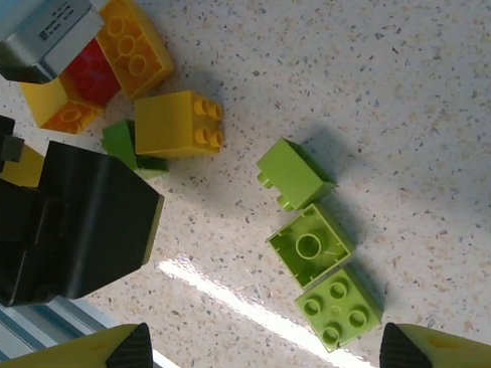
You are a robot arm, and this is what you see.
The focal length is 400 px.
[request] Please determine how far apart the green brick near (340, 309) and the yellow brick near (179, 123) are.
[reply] ~12.9 cm
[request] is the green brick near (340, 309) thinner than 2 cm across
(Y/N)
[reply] N
